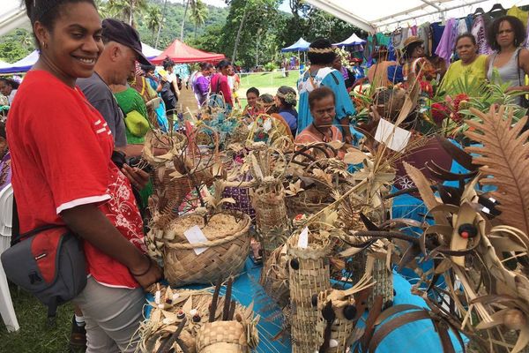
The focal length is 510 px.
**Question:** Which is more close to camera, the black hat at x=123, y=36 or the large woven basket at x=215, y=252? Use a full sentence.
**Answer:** Of the black hat at x=123, y=36 and the large woven basket at x=215, y=252, the one in front from the camera's view is the large woven basket.

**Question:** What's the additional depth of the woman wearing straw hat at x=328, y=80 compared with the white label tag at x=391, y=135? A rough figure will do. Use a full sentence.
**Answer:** The camera's distance to the woman wearing straw hat at x=328, y=80 is greater than its distance to the white label tag at x=391, y=135 by 210 cm.

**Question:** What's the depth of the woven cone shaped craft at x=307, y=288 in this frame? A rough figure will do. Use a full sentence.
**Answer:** The woven cone shaped craft at x=307, y=288 lies at roughly 130 cm from the camera.

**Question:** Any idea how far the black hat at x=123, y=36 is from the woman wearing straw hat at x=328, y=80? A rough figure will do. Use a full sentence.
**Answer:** The straight-line distance between the black hat at x=123, y=36 and the woman wearing straw hat at x=328, y=80 is 163 cm.

